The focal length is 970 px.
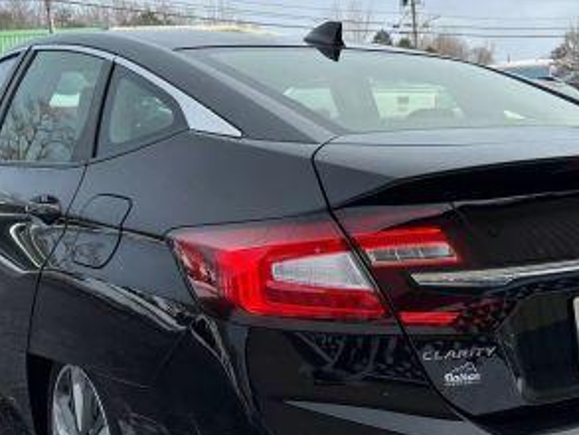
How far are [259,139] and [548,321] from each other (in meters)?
0.80

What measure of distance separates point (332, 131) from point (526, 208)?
0.54 metres

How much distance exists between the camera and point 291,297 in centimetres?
202

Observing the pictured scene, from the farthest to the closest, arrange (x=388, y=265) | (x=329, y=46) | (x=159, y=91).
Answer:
(x=329, y=46) → (x=159, y=91) → (x=388, y=265)

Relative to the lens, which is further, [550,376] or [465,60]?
[465,60]

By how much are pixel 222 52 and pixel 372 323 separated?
1.37m

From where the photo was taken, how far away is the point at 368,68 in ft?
10.9

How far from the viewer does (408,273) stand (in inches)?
78.4

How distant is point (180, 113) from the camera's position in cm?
261

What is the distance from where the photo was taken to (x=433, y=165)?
2093 mm

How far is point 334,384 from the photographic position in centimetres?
199

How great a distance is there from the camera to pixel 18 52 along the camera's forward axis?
13.2ft

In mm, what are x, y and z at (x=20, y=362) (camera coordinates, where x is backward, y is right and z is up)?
(-3205, -867, -473)

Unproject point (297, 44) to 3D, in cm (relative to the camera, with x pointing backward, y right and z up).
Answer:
(-340, 3, 59)

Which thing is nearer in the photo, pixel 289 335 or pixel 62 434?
pixel 289 335

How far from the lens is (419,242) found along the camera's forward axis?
79.2 inches

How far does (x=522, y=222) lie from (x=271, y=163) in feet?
1.89

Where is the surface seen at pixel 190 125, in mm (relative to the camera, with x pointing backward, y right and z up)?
(-2544, -248, 231)

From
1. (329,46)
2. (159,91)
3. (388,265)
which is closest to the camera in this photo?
(388,265)

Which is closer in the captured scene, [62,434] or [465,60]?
[62,434]

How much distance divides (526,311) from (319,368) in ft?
1.54

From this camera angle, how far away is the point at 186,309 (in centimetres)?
220

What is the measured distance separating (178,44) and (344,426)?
60.9 inches
